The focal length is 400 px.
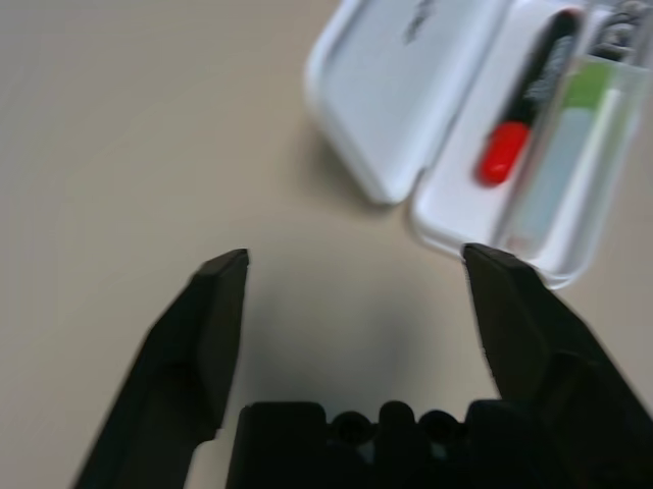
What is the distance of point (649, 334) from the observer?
6.99 inches

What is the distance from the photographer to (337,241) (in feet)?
0.692

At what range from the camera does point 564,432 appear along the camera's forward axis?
0.078m

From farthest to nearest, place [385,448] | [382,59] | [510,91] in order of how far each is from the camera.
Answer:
[510,91] > [382,59] > [385,448]

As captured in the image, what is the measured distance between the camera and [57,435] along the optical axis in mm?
187

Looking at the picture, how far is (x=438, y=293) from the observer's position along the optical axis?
19.5 cm

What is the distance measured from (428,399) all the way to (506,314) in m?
0.094

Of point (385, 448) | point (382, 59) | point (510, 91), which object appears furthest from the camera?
point (510, 91)

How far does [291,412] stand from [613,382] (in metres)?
0.058

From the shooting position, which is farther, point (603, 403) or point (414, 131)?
point (414, 131)

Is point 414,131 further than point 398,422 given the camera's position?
Yes

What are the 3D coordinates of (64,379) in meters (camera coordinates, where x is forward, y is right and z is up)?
(0.196, -0.128, -0.065)

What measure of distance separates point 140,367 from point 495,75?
24.4cm

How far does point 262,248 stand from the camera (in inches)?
8.40

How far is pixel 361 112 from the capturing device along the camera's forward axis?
0.181 m

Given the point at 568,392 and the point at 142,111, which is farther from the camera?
the point at 142,111

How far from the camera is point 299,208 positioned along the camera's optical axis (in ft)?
0.724

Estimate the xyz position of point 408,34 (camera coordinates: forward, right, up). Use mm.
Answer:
(192, 39, 102)

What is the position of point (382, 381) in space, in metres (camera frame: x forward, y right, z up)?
(0.183, 0.025, -0.061)

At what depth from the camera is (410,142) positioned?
8.21 inches

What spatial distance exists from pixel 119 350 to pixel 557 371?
193 mm

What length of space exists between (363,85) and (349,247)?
0.257ft

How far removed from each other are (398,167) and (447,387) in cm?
10.8
